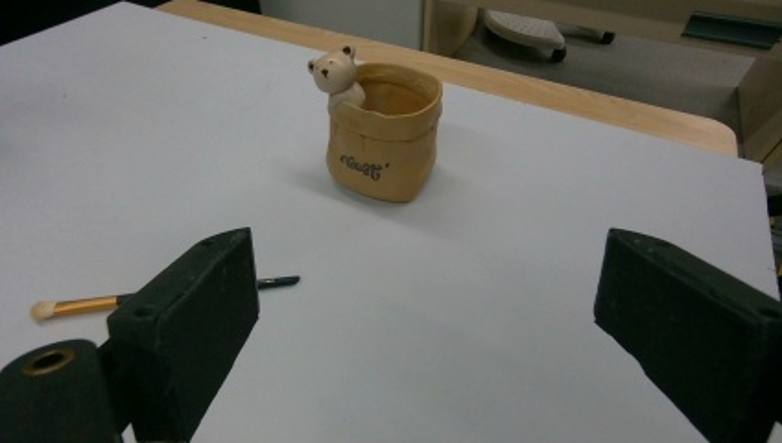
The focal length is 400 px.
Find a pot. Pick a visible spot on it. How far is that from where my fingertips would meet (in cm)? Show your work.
Where the fingertips would meet: at (421, 244), depth: about 11.2 cm
Pot: at (384, 143), depth: about 26.0 cm
Ahead = object depth - fingertip depth = 26.0 - 11.2 = 14.8 cm
Right of the fingertips: about -1.2 cm
Down from the fingertips: about -5.7 cm
Straight-line distance = sqrt(ahead^2 + right^2 + down^2) = sqrt(14.8^2 + (-1.2)^2 + (-5.7)^2) = 15.9 cm
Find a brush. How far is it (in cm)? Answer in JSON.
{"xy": [83, 301], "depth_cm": 23.7}
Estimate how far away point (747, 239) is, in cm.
27.7
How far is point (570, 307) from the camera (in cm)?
24.1
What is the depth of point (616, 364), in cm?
21.6
